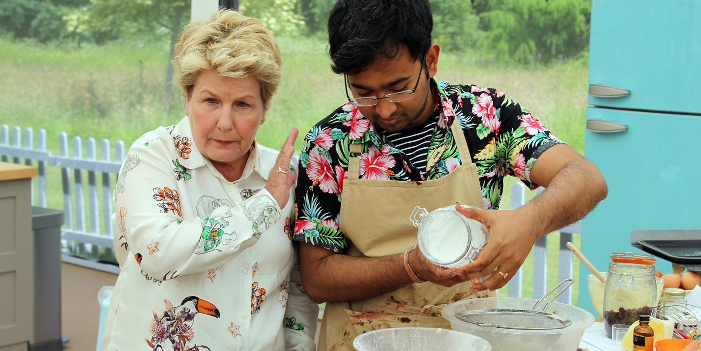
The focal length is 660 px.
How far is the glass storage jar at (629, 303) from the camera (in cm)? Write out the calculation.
Endpoints: (611, 262), (611, 336)
Physical size ≈ 18.7 cm
Size in the image = 336 − 262 = 74 px
Depth = focal length × physical size / size in the image = 660 × 18.7 / 74 = 166.8 cm
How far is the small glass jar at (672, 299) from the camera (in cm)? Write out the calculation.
Endpoints: (658, 306), (686, 306)
Physical size ≈ 7.6 cm
Size in the image = 686 − 658 = 28 px
Depth = focal length × physical size / size in the image = 660 × 7.6 / 28 = 179.1 cm
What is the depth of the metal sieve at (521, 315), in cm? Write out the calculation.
Endpoints: (457, 317), (573, 281)
Physical size ≈ 26.2 cm
Size in the image = √((573 − 457)² + (317 − 281)²) = 121 px
Depth = focal length × physical size / size in the image = 660 × 26.2 / 121 = 142.9 cm
